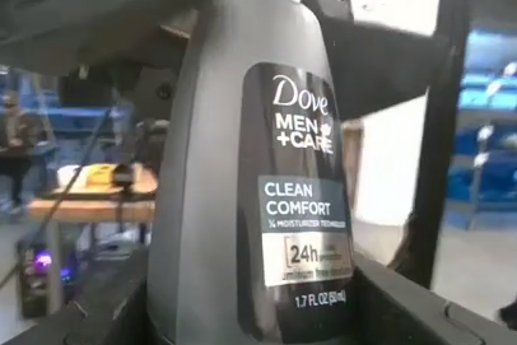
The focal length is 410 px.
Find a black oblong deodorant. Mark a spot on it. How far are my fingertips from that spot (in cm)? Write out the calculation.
Where the fingertips would meet: pixel (252, 269), depth: about 11.0 cm
Black oblong deodorant: pixel (250, 283), depth: about 7.4 cm
Forward = object depth - fingertip depth = 7.4 - 11.0 = -3.6 cm
Right of the fingertips: about -0.4 cm
Down from the fingertips: about -0.4 cm
Distance = sqrt(forward^2 + right^2 + down^2) = sqrt((-3.6)^2 + (-0.4)^2 + (-0.4)^2) = 3.6 cm
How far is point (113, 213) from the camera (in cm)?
169.0
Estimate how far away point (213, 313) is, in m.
0.073
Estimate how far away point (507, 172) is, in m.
4.375
